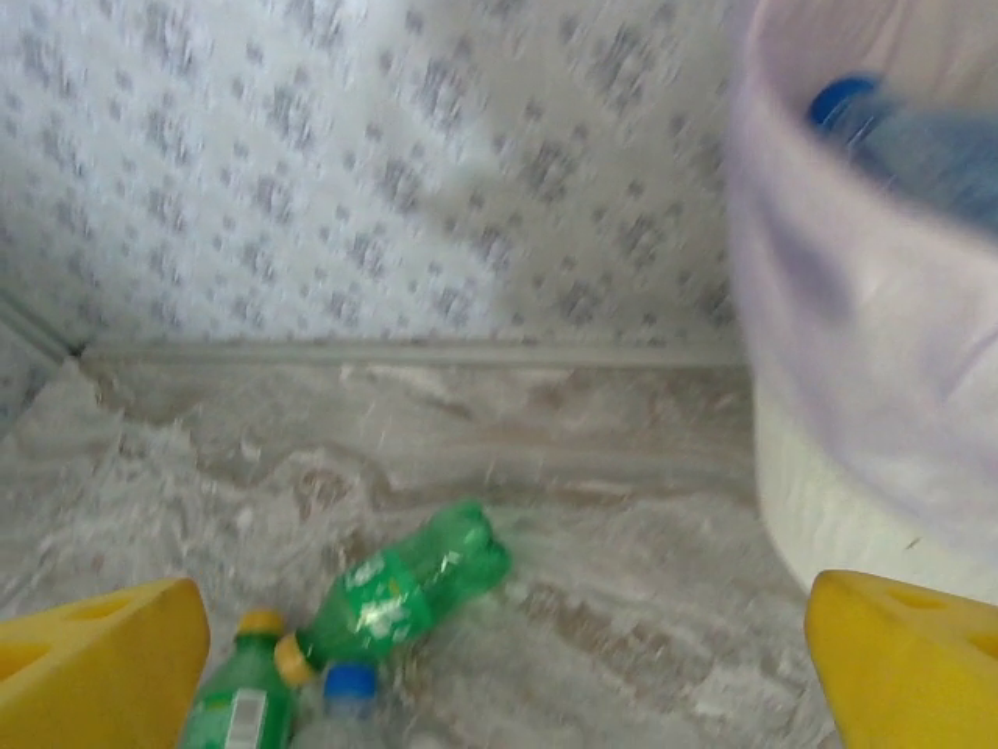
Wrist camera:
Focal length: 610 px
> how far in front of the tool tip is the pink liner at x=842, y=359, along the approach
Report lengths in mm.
93 millimeters.
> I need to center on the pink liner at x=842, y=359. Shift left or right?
My answer: right.
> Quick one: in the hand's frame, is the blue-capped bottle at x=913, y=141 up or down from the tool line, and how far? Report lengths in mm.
You'd move 57 millimeters up.
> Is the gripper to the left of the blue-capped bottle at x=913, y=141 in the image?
yes
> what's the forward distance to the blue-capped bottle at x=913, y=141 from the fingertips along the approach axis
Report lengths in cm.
Looks like 14.2 centimeters.
